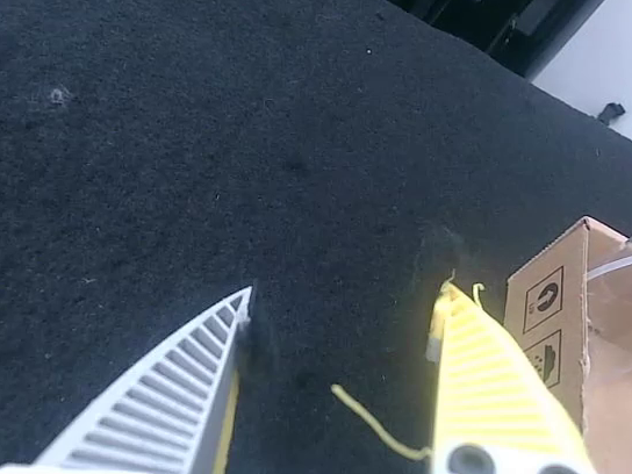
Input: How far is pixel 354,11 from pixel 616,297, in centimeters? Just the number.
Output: 22.3
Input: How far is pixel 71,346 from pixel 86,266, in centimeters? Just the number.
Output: 2.9
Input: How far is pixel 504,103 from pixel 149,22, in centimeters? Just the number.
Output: 21.3
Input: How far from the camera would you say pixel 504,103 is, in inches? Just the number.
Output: 13.0
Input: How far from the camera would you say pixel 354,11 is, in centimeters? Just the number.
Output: 32.7
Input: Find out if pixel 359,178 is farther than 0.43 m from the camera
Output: No.
